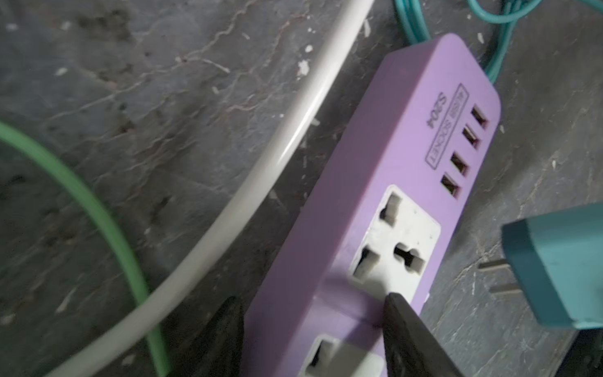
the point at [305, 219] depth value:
4.3 inches
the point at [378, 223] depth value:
3.6 inches
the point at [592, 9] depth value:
8.2 inches
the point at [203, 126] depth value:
3.7 inches
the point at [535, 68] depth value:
7.0 inches
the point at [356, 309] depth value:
3.7 inches
